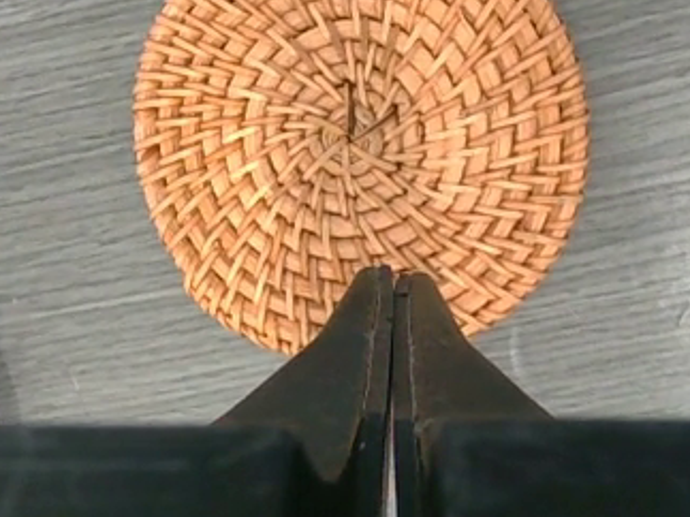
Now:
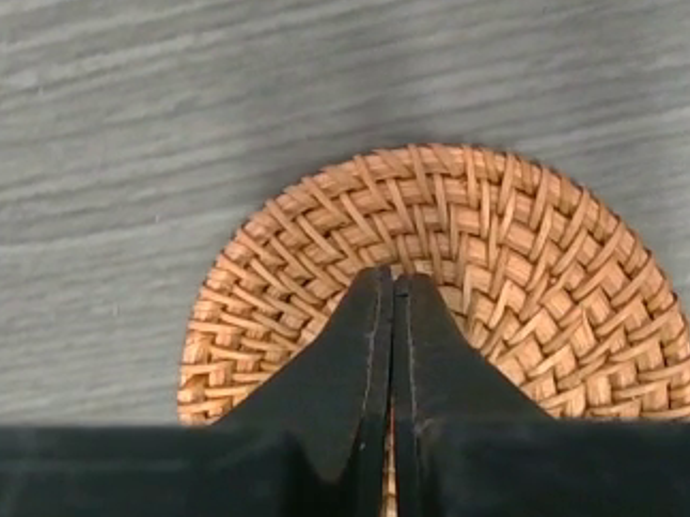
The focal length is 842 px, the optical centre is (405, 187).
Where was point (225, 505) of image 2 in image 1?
on the gripper
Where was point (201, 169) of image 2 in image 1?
out of view
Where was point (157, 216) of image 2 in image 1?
out of view
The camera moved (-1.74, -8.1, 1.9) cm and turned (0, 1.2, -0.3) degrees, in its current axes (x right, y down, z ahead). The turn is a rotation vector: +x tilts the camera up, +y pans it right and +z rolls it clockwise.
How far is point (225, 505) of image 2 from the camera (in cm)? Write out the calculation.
Same point in image 1: it moves with the camera, so can't triangulate
Depth ≈ 3.2 cm
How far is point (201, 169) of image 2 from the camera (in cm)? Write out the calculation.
Same point in image 1: out of view, so can't triangulate
Depth ≈ 15.9 cm
